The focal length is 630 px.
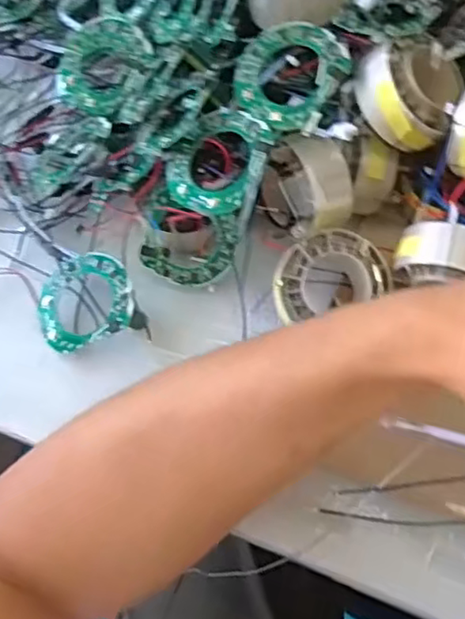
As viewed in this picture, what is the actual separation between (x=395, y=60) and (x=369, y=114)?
0.107ft

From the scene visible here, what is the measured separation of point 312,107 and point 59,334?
0.688 feet

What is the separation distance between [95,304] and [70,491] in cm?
15.4

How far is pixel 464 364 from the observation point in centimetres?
23.8

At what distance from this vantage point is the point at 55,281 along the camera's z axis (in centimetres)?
41.0

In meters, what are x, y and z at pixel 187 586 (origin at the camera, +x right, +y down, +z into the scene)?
(-0.034, 0.210, 0.498)

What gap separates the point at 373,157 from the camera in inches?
15.11

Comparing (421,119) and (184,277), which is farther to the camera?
(184,277)

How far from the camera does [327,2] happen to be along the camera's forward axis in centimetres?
38.5

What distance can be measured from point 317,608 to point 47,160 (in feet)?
1.362

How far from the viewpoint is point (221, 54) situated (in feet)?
1.296

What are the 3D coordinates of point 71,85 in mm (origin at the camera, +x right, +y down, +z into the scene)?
(-112, -157, 436)

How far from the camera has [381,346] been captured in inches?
10.12

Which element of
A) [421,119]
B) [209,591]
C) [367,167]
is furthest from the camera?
[209,591]

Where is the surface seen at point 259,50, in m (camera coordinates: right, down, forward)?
(0.017, -0.158, 0.375)

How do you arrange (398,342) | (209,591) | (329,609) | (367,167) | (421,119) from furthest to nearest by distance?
1. (329,609)
2. (209,591)
3. (367,167)
4. (421,119)
5. (398,342)

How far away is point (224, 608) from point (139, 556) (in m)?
0.219

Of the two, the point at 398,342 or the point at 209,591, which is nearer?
the point at 398,342

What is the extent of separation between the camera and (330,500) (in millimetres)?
356

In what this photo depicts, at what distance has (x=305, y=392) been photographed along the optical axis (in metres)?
0.269

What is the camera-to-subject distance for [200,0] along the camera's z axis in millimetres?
414

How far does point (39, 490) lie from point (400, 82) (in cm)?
28.4
